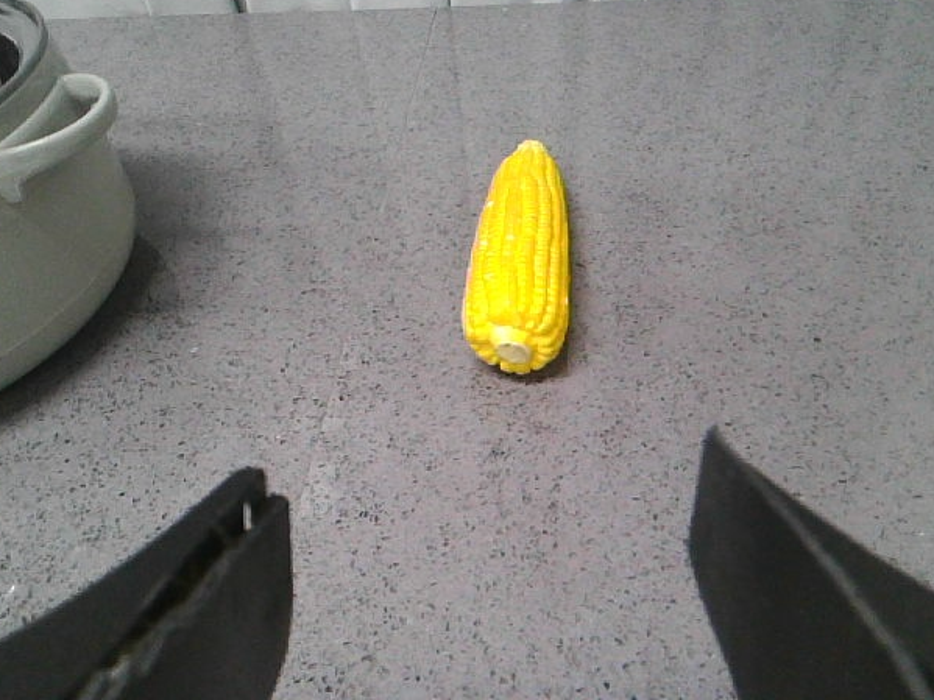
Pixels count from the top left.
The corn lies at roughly 373 mm from the camera.
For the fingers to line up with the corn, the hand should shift 19 mm right.
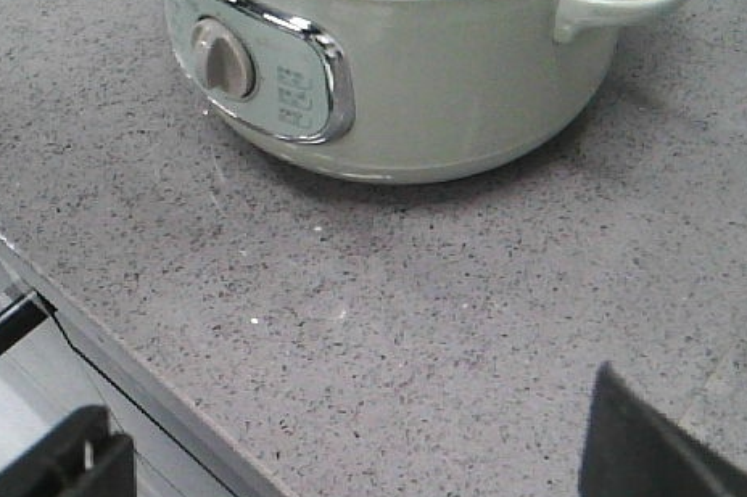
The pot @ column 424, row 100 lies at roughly 355 mm from the camera.
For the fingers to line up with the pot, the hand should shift 34 mm right.
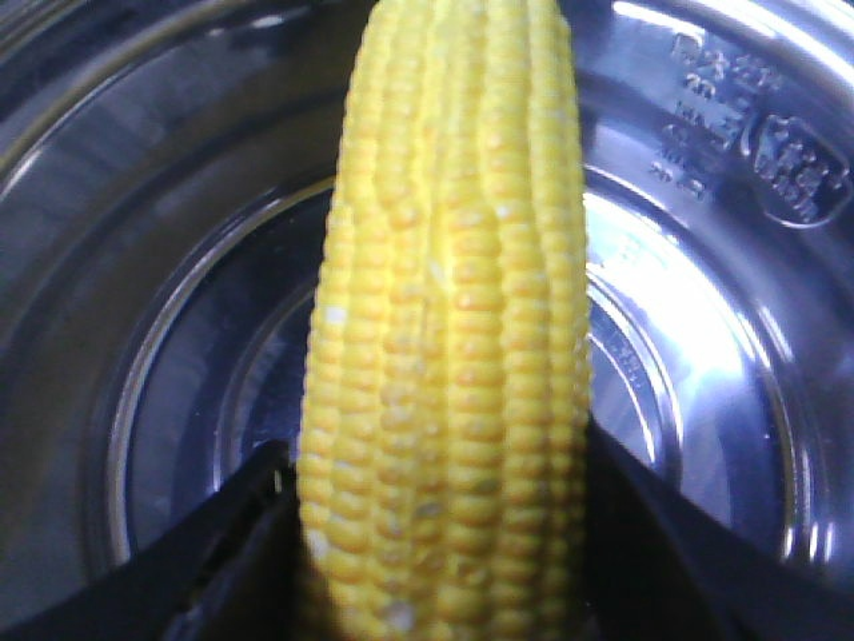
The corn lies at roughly 91 mm from the camera.
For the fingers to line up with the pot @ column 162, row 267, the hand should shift 77 mm left.
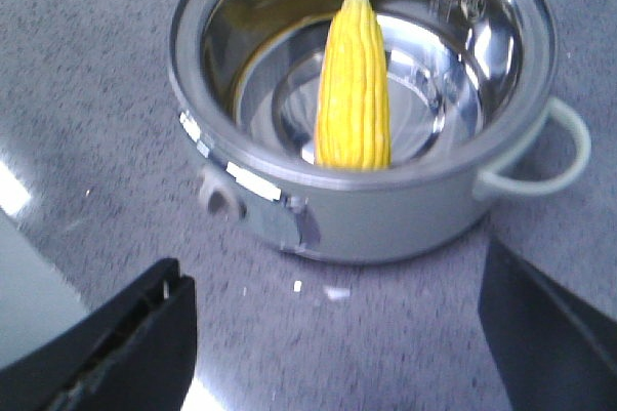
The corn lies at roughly 339 mm from the camera.
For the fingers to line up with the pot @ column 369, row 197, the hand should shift 19 mm right.
